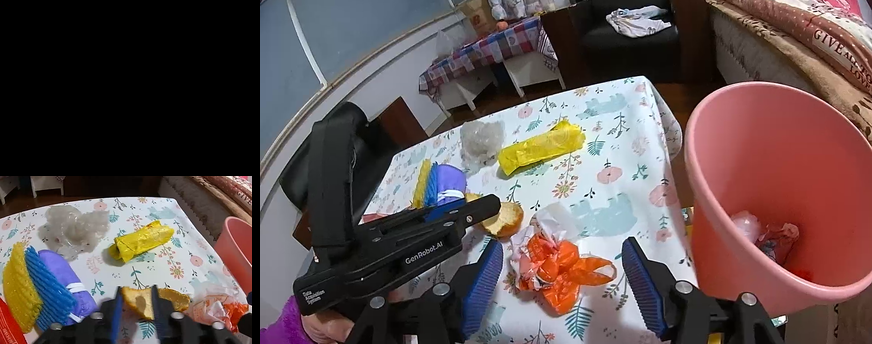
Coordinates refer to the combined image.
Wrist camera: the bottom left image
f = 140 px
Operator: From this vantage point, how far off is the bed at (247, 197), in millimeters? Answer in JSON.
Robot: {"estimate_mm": 423}
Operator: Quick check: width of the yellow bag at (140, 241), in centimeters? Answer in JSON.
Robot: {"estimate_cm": 2.9}
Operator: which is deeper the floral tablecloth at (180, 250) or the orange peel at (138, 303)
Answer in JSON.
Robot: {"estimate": "floral tablecloth"}
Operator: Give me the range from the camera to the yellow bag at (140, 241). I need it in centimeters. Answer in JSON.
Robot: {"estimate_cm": 16.4}
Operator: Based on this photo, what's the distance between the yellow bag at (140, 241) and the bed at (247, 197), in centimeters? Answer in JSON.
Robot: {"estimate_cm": 60.7}
